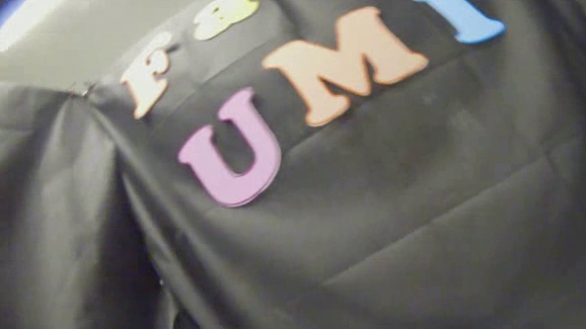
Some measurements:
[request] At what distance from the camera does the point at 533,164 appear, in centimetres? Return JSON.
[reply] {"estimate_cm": 54.9}
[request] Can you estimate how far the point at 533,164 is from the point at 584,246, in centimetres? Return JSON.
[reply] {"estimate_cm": 24.1}
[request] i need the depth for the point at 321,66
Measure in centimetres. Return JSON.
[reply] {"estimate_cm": 83.2}
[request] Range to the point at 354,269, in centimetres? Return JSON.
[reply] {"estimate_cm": 67.1}
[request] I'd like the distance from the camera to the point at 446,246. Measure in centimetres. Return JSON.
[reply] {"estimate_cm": 59.4}
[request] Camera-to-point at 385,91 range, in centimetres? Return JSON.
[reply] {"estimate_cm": 74.2}
